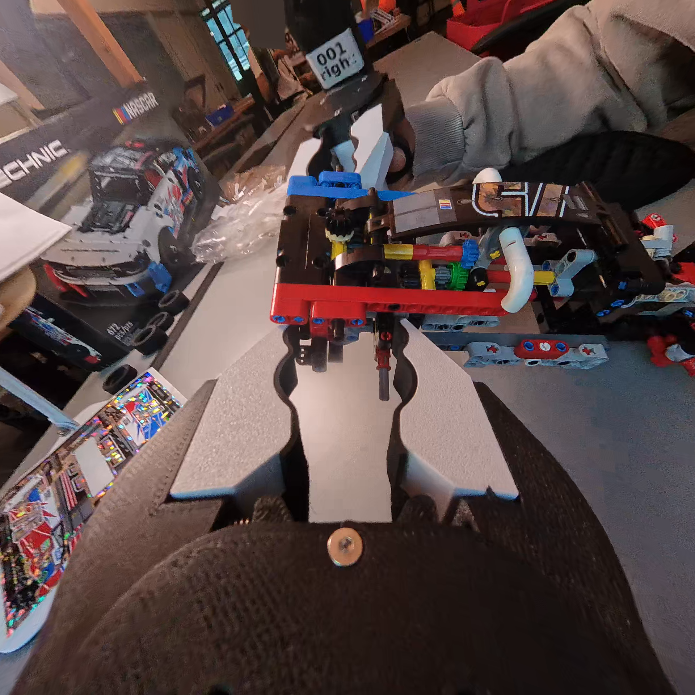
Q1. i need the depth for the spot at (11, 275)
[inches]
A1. 10.8 in

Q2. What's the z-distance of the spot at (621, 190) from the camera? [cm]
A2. 24.2 cm

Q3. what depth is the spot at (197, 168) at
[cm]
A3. 56.6 cm

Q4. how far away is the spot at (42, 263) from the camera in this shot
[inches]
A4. 14.6 in

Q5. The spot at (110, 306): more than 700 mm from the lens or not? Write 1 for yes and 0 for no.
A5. 0

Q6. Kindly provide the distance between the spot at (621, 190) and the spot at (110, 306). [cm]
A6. 61.9 cm

